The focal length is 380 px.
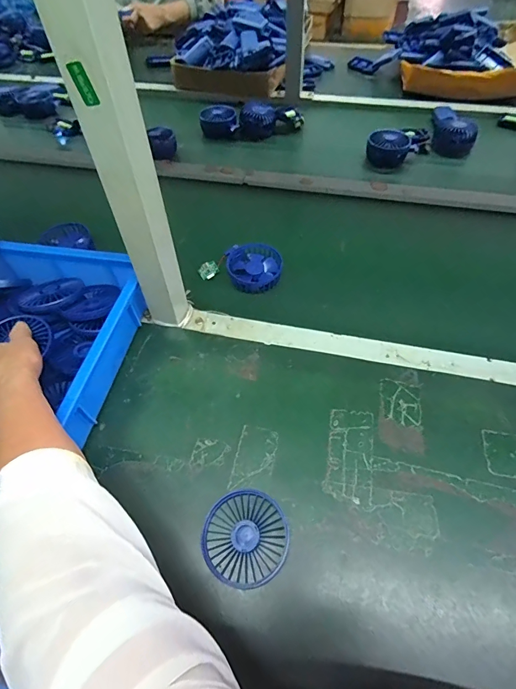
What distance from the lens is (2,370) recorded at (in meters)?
0.371

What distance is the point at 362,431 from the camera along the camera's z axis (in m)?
0.445

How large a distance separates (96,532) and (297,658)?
226 mm

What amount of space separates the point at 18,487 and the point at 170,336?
292mm

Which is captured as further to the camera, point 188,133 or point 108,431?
point 188,133

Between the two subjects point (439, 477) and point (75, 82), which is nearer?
point (75, 82)

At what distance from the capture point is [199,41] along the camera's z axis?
100.0 centimetres

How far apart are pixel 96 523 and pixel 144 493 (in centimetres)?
16.0

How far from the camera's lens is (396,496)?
0.405m

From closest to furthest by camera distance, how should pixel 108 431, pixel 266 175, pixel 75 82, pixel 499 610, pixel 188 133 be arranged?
pixel 75 82 < pixel 499 610 < pixel 108 431 < pixel 266 175 < pixel 188 133

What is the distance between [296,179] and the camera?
0.752 m

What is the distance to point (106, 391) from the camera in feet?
1.539

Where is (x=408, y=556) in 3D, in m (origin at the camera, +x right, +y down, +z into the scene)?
(0.150, 0.211, 0.373)

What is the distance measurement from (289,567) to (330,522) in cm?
6.0

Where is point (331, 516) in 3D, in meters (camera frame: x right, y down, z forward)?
(0.078, 0.181, 0.396)

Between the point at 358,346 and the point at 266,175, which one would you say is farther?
the point at 266,175

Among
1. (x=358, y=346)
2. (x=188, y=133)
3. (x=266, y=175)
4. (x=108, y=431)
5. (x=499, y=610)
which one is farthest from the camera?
(x=188, y=133)

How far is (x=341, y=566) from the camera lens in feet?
1.220

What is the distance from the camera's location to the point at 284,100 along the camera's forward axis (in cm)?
98.1

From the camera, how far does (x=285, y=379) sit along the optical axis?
48.6 cm

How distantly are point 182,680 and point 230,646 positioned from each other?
0.666ft

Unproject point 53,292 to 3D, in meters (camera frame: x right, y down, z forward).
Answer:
(-0.282, -0.072, 0.517)

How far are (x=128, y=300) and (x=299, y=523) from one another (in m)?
0.333
